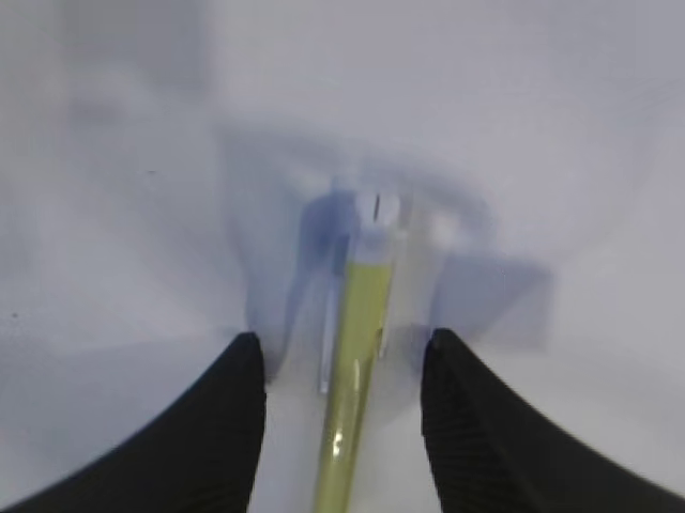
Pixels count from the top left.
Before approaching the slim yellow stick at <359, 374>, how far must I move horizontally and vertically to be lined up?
Right 4 mm and down 2 mm.
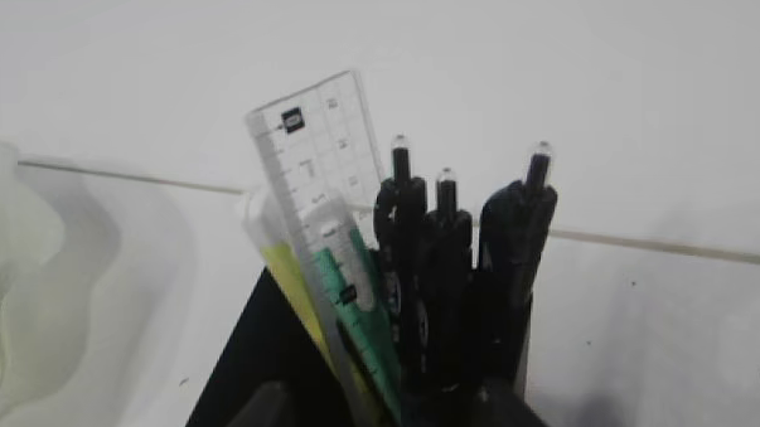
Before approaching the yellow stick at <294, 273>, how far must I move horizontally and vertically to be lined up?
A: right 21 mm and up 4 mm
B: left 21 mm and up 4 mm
B
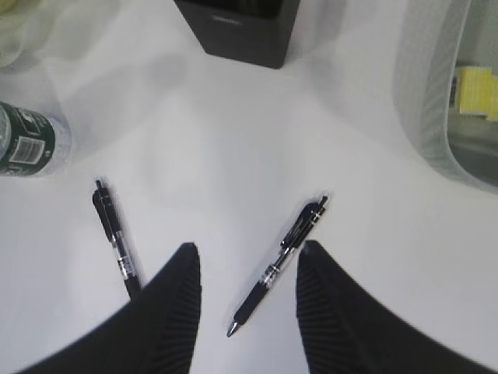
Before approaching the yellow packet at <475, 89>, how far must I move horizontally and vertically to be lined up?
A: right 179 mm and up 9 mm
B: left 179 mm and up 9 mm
A
